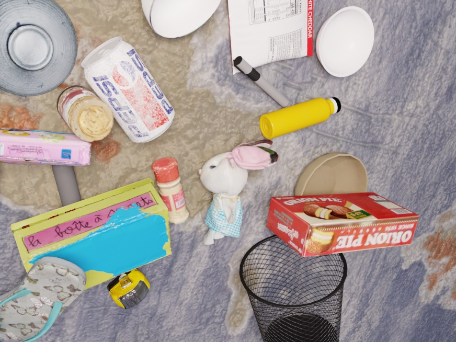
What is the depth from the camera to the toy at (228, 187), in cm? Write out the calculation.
Edges: (258, 140), (206, 244)
True span across the line of sight ≈ 19.6 cm
Span in pixels = √((258 − 206)² + (244 − 140)²) = 116 px
Focal length ≈ 480 px
Depth = focal length × true span ÷ span in pixels = 480 × 19.6 ÷ 116 = 81.1 cm
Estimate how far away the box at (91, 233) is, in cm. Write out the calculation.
Edges: (22, 263), (168, 213)
True span across the line of sight ≈ 23.3 cm
Span in pixels = √((168 − 22)² + (263 − 213)²) = 154 px
Depth = focal length × true span ÷ span in pixels = 480 × 23.3 ÷ 154 = 72.6 cm
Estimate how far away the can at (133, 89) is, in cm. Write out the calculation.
Edges: (97, 46), (159, 136)
True span across the line of sight ≈ 15.3 cm
Span in pixels = √((159 − 97)² + (136 − 46)²) = 109 px
Depth = focal length × true span ÷ span in pixels = 480 × 15.3 ÷ 109 = 67.4 cm
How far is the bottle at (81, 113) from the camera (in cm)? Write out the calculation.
Edges: (62, 91), (107, 136)
True span across the line of sight ≈ 8.6 cm
Span in pixels = √((107 − 62)² + (136 − 91)²) = 64 px
Depth = focal length × true span ÷ span in pixels = 480 × 8.6 ÷ 64 = 64.5 cm
